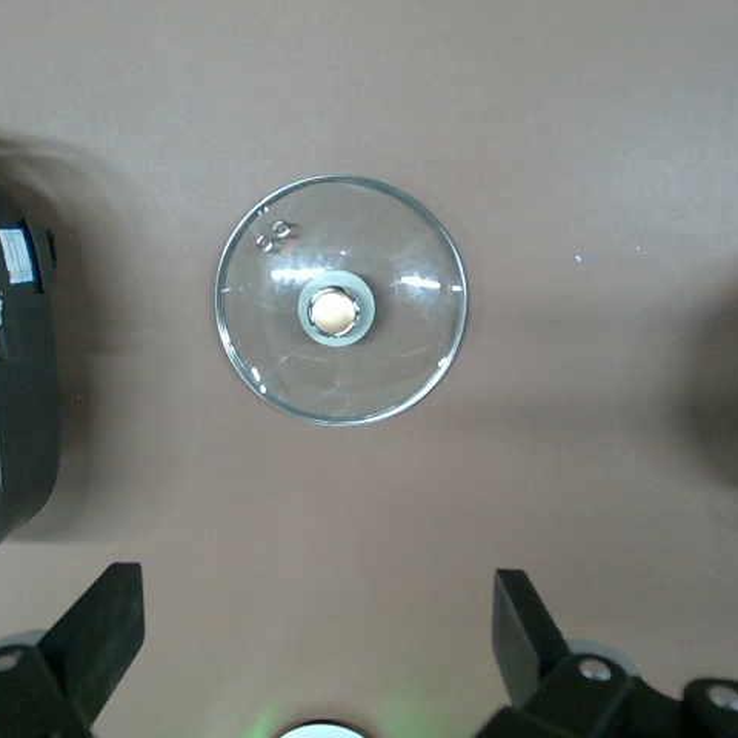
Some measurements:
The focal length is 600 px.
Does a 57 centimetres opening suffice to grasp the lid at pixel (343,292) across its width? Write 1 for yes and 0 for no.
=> 1
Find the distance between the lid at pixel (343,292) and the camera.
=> 52.3 centimetres
